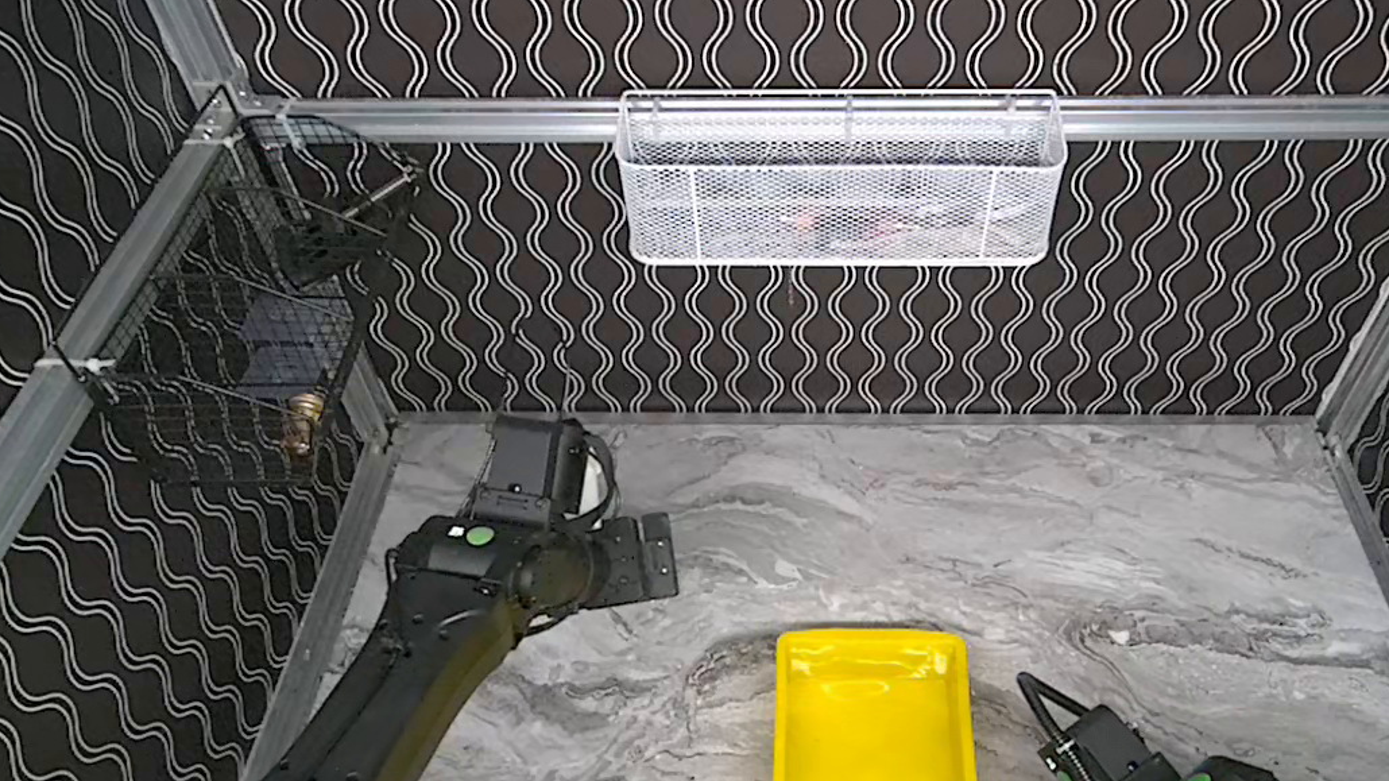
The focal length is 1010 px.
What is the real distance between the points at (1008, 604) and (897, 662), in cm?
14.5
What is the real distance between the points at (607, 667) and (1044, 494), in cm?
52.9
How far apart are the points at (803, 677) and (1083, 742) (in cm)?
34.4
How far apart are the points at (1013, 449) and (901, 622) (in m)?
0.291
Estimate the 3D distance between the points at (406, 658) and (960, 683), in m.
0.542
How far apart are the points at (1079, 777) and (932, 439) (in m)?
0.586
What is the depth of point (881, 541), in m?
1.119
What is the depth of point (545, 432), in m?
0.643
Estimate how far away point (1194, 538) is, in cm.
112.0
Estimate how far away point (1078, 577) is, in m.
1.092
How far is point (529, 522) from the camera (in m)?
0.642
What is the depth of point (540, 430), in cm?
64.5
